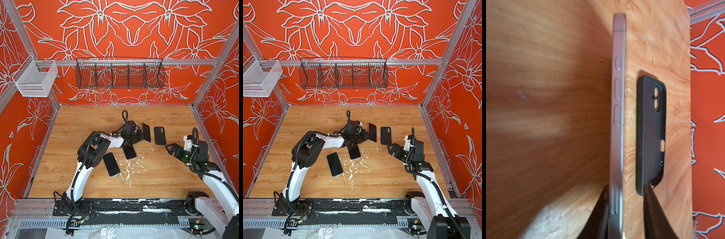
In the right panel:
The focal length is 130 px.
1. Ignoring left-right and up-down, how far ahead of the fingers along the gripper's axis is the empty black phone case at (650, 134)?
The gripper's remaining advance to be level with the empty black phone case at (650, 134) is 10.3 cm.
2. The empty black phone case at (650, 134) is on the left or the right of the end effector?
In the photo, the empty black phone case at (650, 134) is found to the right of the gripper.
